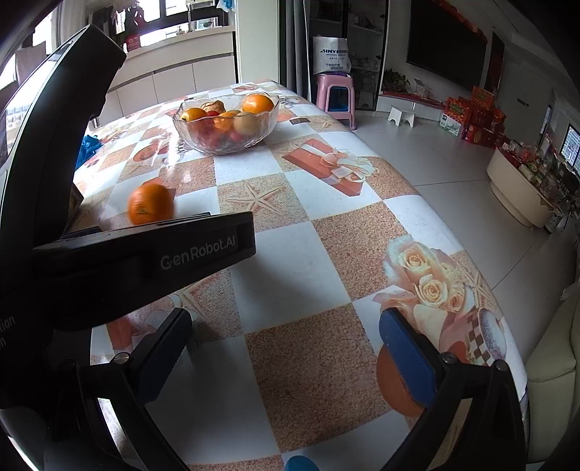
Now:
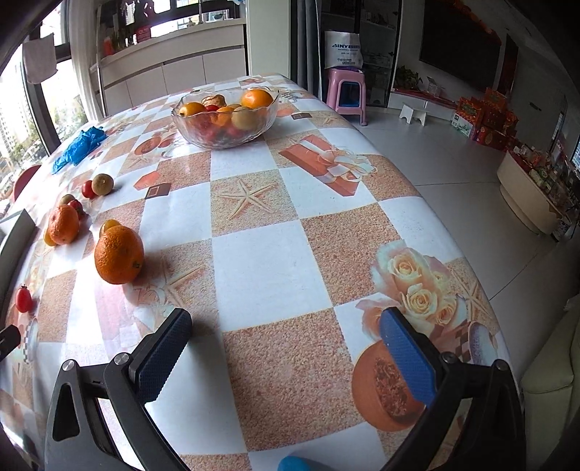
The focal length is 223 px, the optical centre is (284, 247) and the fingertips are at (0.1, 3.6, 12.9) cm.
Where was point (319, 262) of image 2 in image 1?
[334, 260]
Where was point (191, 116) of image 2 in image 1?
[194, 121]
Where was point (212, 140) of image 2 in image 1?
[215, 145]
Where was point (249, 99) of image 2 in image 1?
[251, 104]
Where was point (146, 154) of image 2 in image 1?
[146, 160]
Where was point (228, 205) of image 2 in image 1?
[238, 209]
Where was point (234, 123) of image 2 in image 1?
[237, 128]
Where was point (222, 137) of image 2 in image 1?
[225, 142]
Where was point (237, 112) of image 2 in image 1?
[240, 117]
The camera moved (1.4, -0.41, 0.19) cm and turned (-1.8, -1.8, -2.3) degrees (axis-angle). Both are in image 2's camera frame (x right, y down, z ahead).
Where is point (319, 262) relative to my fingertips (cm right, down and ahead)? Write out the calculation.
Same point in image 1: (334, 260)
Lens distortion: small
Without the rotation = (334, 260) rotated by (1.8, 1.8, 2.3) degrees = (341, 255)
Parallax in x = 341 - 319 = 22 px
Pixels from centre = 341 - 284 = 57 px
Depth = (focal length * move right - pixels from centre * move ahead) / parallax = (223 * 1.4 - 57 * 0.19) / 22 = (312.2 - 10.83) / 22 = 301.37 / 22 = 13.7 cm
Right of the camera = (x - centre x) * depth / focal length = (319 - 284) * 13.7 / 223 = 2.2 cm
Down from the camera = (y - centre y) * depth / focal length = (262 - 247) * 13.7 / 223 = 0.9 cm
Offset = (right, down, depth) - fingertips = (2.2, 0.9, 13.7) - (0.1, 3.6, 12.9) = (2.1, -2.7, 0.8) cm
Would closing now pinch that exact spot? no
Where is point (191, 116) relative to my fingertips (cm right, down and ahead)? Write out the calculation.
Same point in image 1: (194, 121)
Lens distortion: too large to triangulate
Estimated depth ~ 17.1 cm
Right of the camera ~ -8.8 cm
Down from the camera ~ -12.4 cm
Offset = (right, down, depth) - fingertips = (-8.8, -12.4, 17.1) - (0.1, 3.6, 12.9) = (-8.9, -16.0, 4.2) cm
Would closing now pinch that exact spot? no
